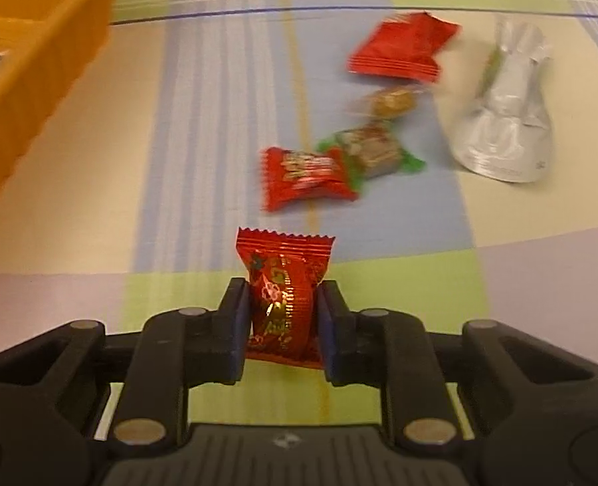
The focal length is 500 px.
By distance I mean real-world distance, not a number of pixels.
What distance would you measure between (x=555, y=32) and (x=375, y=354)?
301mm

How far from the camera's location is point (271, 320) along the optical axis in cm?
15.3

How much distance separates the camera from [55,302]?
0.628 feet

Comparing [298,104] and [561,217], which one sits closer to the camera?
[561,217]

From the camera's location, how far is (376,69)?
0.249 m

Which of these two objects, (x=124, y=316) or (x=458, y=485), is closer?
(x=458, y=485)

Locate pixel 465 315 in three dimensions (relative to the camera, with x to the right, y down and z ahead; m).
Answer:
(0.068, 0.031, 0.195)

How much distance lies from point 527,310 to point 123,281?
0.171m

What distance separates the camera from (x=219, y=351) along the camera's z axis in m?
0.099

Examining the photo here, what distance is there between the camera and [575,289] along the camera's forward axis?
0.200 m

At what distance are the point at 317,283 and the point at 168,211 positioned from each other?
8.9 cm

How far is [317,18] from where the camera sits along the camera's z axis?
0.932 feet

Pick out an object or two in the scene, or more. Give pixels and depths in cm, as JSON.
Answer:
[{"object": "red candy", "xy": [283, 295], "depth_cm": 15.5}, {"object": "cloth", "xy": [565, 282], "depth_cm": 20.2}]

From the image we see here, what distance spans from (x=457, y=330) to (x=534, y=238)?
2.44 inches

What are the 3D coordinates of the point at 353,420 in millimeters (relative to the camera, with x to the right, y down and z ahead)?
(20, 66, 175)

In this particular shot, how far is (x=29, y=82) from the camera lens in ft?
0.640

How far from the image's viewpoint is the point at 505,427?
0.205ft

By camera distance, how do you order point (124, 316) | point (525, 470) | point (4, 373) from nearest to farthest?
point (525, 470) → point (4, 373) → point (124, 316)
